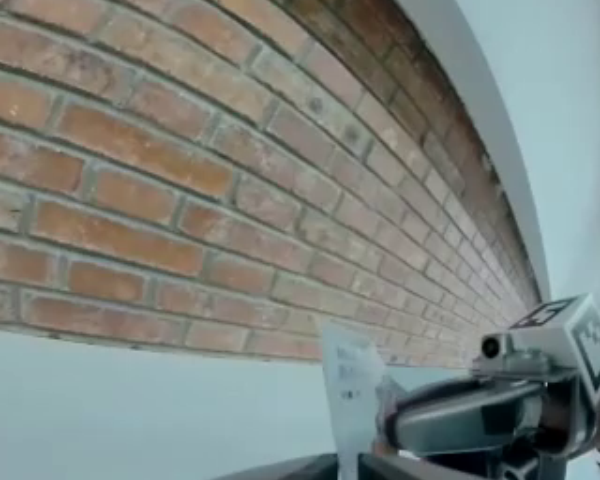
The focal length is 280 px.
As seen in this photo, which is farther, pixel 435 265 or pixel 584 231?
pixel 584 231

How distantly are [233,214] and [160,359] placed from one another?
0.246 meters

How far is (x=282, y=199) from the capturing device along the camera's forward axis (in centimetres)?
46.8

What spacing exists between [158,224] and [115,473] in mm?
298

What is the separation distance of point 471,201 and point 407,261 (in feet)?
0.991

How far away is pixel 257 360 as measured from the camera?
1.694 ft

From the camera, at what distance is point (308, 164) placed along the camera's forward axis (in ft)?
1.555

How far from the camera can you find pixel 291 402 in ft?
1.380

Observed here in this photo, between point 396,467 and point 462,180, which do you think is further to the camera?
point 462,180

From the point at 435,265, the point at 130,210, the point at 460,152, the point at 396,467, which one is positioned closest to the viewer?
the point at 396,467

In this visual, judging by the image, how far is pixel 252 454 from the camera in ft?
0.898

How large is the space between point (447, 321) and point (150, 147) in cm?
99.8

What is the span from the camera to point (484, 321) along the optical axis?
3.790 feet

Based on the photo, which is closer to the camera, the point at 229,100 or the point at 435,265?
the point at 229,100

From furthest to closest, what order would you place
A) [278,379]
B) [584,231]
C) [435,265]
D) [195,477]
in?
1. [584,231]
2. [435,265]
3. [278,379]
4. [195,477]

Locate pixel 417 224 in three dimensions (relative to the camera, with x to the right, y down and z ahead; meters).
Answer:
(0.279, -0.048, 0.657)

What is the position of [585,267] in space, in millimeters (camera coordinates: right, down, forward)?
(2555, 66, 1808)

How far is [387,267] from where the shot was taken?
644mm

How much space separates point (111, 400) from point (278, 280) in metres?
0.315

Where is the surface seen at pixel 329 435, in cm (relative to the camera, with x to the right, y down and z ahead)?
(3.7, 29.8, 36.1)

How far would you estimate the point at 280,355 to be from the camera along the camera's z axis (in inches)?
21.54

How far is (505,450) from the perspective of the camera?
126 millimetres

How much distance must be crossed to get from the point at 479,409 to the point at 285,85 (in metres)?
0.458
